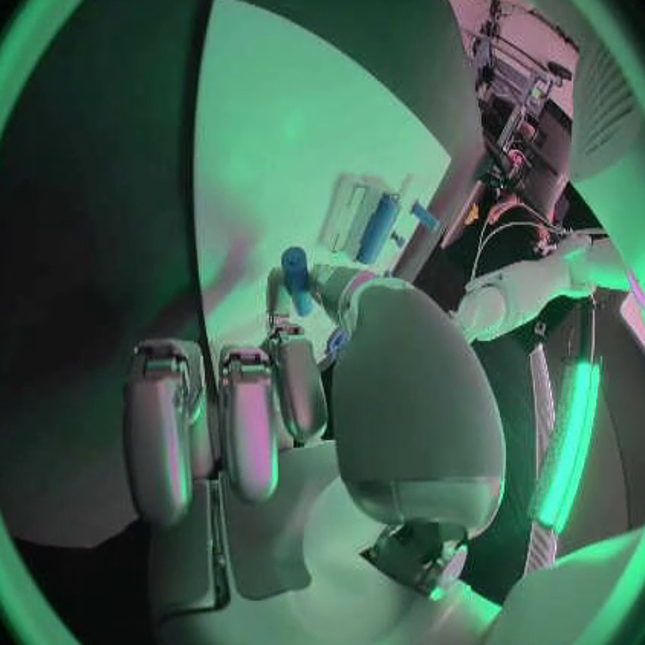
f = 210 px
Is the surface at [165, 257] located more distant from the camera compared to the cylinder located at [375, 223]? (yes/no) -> no
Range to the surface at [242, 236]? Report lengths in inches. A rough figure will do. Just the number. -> 5
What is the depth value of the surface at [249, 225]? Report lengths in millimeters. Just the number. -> 117
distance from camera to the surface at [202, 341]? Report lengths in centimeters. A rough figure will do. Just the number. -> 15
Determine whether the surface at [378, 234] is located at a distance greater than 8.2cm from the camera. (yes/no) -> yes
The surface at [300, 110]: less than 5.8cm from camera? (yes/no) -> no
